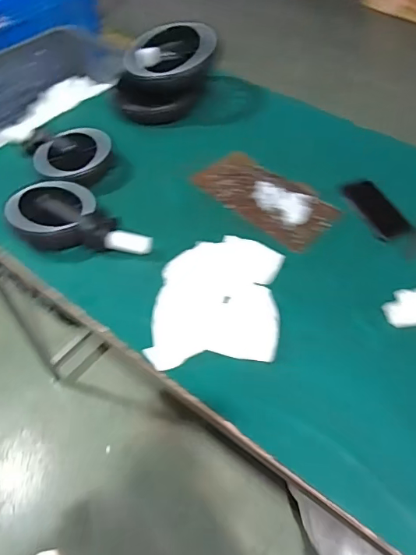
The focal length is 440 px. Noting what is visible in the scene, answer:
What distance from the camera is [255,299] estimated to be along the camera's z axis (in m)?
0.738

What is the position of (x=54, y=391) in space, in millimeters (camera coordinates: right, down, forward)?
(-478, 357, 1384)

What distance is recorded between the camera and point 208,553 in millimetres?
1134

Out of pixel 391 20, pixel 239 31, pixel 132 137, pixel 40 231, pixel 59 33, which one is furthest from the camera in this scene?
pixel 239 31

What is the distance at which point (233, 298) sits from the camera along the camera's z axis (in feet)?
2.453

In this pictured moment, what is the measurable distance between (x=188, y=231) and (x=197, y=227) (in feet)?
0.067

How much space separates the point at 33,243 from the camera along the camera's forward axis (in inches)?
31.11

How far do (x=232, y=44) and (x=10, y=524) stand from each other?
237.2 centimetres

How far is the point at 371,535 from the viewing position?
21.33 inches

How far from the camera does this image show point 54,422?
1.334m

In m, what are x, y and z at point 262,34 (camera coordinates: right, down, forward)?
(0.292, -1.286, 2.340)

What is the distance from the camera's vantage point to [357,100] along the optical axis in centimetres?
204.9

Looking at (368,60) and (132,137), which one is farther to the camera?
(368,60)

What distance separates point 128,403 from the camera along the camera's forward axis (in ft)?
4.369

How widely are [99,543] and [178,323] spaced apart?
31.09 inches

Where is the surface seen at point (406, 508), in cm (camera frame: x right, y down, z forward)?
(26.2, 30.5, 57.4)

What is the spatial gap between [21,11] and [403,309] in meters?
1.575

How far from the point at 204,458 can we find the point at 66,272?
27.68 inches

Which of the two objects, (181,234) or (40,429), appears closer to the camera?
(181,234)

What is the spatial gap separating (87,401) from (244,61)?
1952 mm

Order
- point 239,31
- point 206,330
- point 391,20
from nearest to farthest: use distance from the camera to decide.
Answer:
point 206,330, point 391,20, point 239,31

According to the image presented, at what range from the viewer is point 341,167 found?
39.76 inches

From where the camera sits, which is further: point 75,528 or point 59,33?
point 59,33
